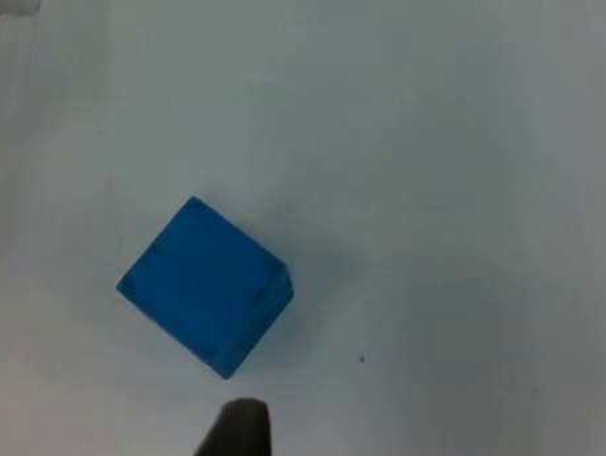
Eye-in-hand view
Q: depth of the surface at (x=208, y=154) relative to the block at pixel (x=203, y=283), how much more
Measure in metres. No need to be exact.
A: By about 0.08 m.
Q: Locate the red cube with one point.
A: The camera can't see the red cube from here.
